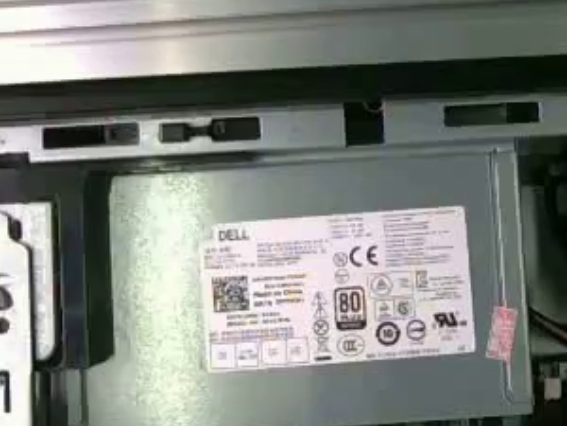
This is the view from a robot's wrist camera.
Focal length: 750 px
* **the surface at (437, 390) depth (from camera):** 0.212 m
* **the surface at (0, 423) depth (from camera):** 0.209 m
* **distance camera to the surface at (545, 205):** 0.355 m
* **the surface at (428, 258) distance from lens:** 0.213 m
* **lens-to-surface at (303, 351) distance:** 0.216 m
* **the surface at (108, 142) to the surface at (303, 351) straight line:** 0.080 m
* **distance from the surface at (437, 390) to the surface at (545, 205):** 0.175 m
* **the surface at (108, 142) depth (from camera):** 0.215 m
